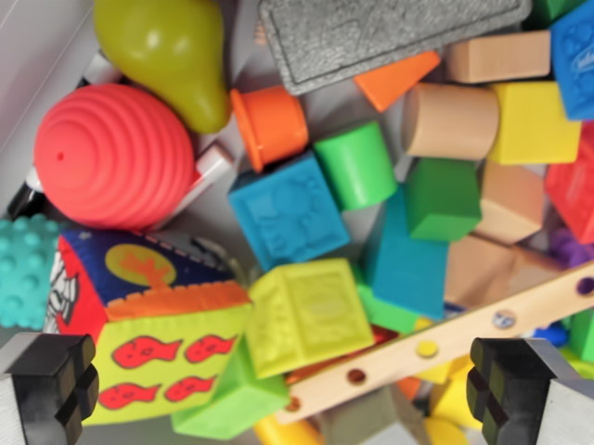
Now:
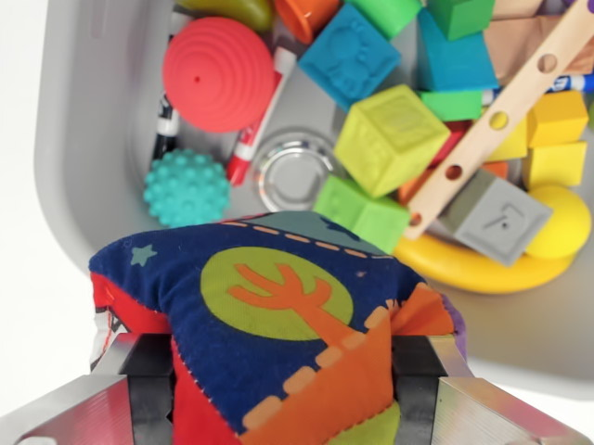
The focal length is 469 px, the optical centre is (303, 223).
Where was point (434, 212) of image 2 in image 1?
[318, 407]
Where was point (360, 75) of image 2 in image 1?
[296, 240]
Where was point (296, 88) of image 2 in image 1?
[225, 201]
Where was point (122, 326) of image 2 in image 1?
out of view
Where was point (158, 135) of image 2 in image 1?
[24, 186]
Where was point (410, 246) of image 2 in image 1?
[275, 428]
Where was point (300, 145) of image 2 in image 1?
hidden
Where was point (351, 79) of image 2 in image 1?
[284, 238]
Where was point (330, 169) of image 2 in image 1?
hidden
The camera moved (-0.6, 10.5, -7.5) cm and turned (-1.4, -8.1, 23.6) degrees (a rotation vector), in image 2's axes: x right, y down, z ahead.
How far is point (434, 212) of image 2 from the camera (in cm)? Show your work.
Match in image 1: (318, 407)
Lens distortion: small
Without the rotation = (318, 407) rotated by (1.4, 8.1, -23.6) degrees = (455, 363)
Shift in y = 363 - 212 = 151 px
Pixels from centre = 363 - 223 = 140 px
Depth = (focal length · move down - pixels from centre · move ahead) / shift = (469 · 10.5 - 140 · (-7.5)) / 151 = (4924.5 - (-1050)) / 151 = 5974.5 / 151 = 39.6 cm
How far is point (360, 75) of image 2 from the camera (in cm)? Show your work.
Match in image 1: (296, 240)
Lens distortion: small
Without the rotation = (296, 240) rotated by (1.4, 8.1, -23.6) degrees = (366, 217)
Shift in y = 217 - 75 = 142 px
Pixels from centre = 217 - 223 = -6 px
Depth = (focal length · move down - pixels from centre · move ahead) / shift = (469 · 10.5 - (-6) · (-7.5)) / 142 = (4924.5 - 45) / 142 = 4879.5 / 142 = 34.4 cm
